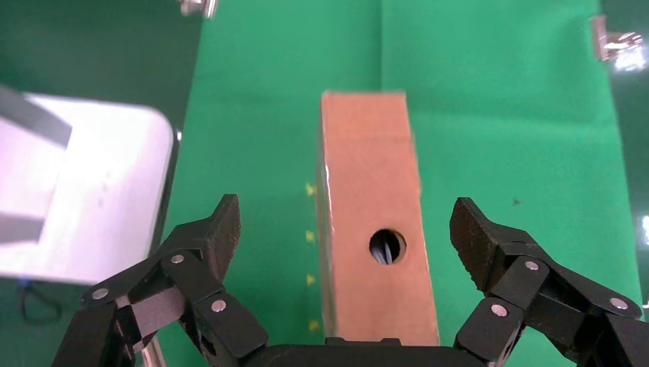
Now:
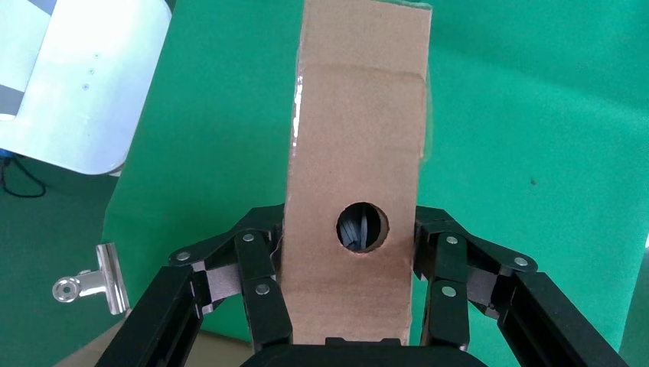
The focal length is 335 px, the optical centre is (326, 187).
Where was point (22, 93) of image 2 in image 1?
[43, 220]
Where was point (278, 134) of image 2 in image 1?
[289, 207]
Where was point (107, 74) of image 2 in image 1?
[119, 188]
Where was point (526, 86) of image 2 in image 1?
[486, 126]
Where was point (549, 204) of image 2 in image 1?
[536, 219]
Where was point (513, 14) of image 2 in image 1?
[458, 74]
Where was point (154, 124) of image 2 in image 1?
[179, 219]
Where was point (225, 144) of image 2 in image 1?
[243, 224]
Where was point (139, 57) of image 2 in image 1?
[147, 168]
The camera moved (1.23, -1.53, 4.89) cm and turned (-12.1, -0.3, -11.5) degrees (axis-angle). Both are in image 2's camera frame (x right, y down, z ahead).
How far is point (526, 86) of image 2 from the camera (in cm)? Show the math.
Match in image 1: (486, 126)
Lens distortion: small
With the camera's turn undone = (486, 126) rotated by (12.1, 0.3, 11.5) degrees = (513, 85)
Shift in x = 513 - 526 = -13 px
Pixels from centre = 513 - 326 = 187 px
Depth = (focal length * move right - pixels from centre * move ahead) / shift = (335 * 1.23 - 187 * 4.89) / (-13) = (412.05 - 914.43) / (-13) = -502.38 / (-13) = 38.6 cm
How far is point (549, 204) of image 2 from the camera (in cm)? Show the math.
Match in image 1: (536, 219)
Lens distortion: small
With the camera's turn undone = (536, 219) rotated by (12.1, 0.3, 11.5) degrees = (533, 190)
Shift in x = 533 - 549 = -16 px
Pixels from centre = 533 - 326 = 207 px
Depth = (focal length * move right - pixels from centre * move ahead) / shift = (335 * 1.23 - 207 * 4.89) / (-16) = (412.05 - 1012.23) / (-16) = -600.18 / (-16) = 37.5 cm
